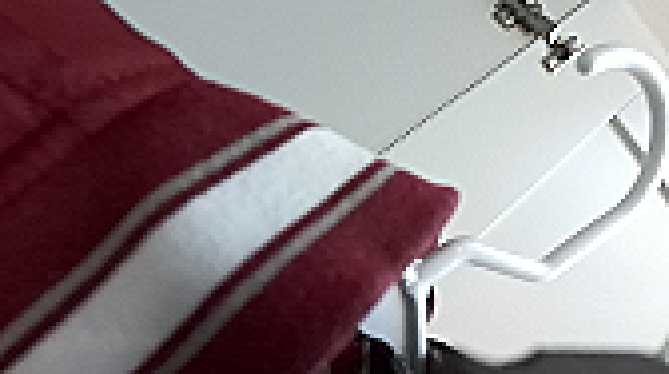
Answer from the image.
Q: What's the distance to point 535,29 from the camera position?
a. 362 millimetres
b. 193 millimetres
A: a.
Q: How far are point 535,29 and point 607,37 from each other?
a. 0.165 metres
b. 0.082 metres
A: b.
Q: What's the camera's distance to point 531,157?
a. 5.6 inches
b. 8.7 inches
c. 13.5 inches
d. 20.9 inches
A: c.
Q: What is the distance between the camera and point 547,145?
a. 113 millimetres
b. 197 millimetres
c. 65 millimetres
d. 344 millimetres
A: d.
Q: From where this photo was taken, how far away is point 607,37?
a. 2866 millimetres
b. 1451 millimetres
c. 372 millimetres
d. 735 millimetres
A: c.
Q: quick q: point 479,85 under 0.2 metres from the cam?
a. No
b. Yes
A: a.
